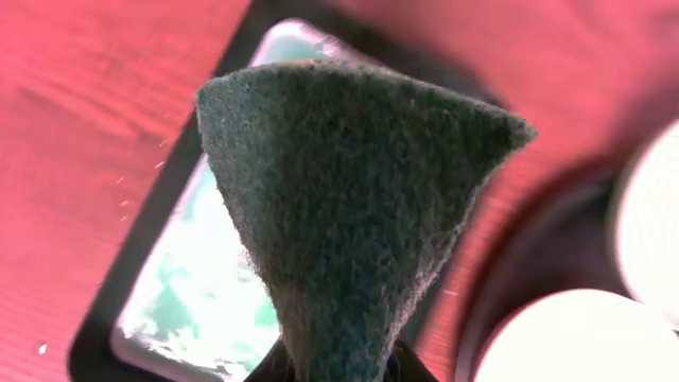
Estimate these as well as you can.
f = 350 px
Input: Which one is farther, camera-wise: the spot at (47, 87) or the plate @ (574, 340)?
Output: plate @ (574, 340)
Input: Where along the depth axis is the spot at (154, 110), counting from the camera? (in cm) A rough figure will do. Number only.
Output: 24
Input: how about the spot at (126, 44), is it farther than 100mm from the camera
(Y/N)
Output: Y
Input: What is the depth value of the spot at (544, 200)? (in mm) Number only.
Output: 278
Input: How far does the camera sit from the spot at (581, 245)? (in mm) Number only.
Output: 275
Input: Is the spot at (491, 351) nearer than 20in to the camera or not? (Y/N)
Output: Y
